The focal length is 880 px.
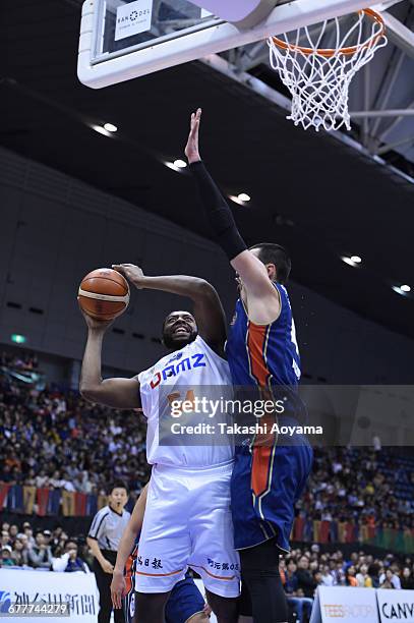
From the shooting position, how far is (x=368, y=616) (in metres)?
11.2

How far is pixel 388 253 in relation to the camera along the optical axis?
23703 millimetres

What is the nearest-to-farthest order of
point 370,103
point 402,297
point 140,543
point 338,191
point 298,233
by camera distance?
point 140,543, point 370,103, point 338,191, point 298,233, point 402,297

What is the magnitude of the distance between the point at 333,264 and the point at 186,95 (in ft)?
33.6

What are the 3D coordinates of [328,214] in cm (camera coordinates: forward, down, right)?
(2155, -237, 296)

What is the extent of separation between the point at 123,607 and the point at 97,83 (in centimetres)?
357

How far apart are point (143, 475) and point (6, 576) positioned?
1364 cm

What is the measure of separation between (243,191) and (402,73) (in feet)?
17.2

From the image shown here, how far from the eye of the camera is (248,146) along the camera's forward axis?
1842 centimetres

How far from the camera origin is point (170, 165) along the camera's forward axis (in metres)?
20.8

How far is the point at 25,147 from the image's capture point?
22.4 metres

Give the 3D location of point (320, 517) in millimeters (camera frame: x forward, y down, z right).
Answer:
(23031, 5378, 2974)

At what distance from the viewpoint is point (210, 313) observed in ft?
13.2

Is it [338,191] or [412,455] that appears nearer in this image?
[338,191]

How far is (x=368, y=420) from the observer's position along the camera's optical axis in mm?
31125

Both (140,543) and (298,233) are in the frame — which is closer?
(140,543)

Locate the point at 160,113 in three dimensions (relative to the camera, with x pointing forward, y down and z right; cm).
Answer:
(1755, -394, -93)

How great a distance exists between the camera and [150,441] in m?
4.04

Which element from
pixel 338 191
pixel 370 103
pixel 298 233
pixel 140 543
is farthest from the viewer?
pixel 298 233

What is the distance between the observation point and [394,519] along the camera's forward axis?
25250mm

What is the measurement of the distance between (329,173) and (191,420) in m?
15.7

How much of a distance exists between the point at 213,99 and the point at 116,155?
533 centimetres

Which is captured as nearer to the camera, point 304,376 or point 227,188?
point 227,188
